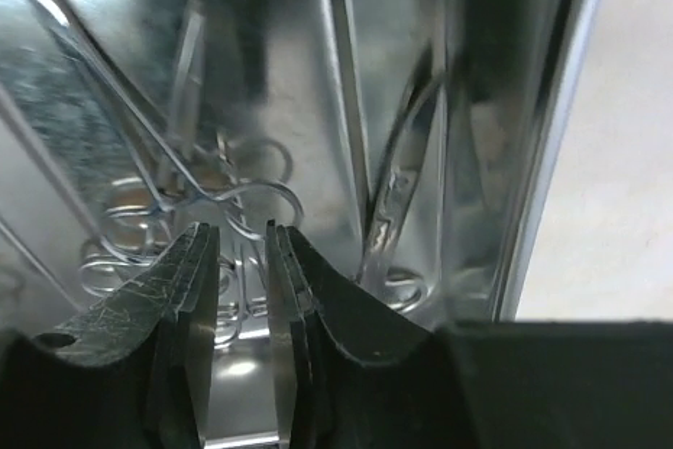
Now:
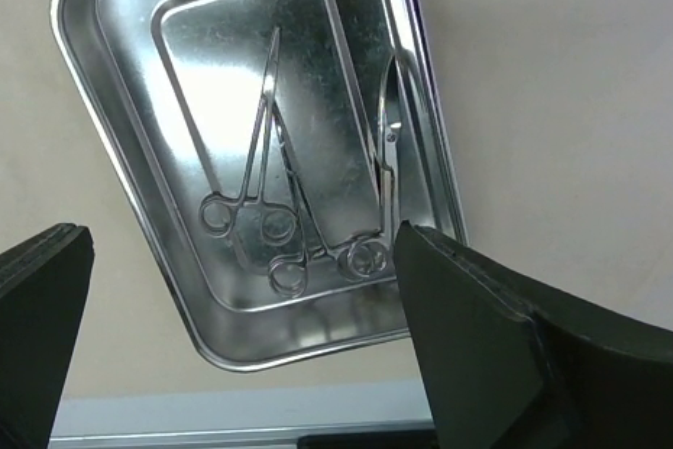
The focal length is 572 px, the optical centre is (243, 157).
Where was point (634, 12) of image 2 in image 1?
out of view
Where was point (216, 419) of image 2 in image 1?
hidden
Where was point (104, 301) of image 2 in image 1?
out of view
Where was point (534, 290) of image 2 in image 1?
on the gripper
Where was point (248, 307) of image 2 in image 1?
hidden
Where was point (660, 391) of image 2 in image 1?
on the gripper
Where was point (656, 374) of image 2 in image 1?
on the gripper
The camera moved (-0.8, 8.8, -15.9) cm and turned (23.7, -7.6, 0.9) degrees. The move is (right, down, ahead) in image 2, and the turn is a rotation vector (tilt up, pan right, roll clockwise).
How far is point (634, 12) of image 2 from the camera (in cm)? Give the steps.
In image 1: out of view, so can't triangulate
Depth ≈ 28.2 cm
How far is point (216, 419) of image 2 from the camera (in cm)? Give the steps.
In image 1: hidden, so can't triangulate
Depth ≈ 40.3 cm
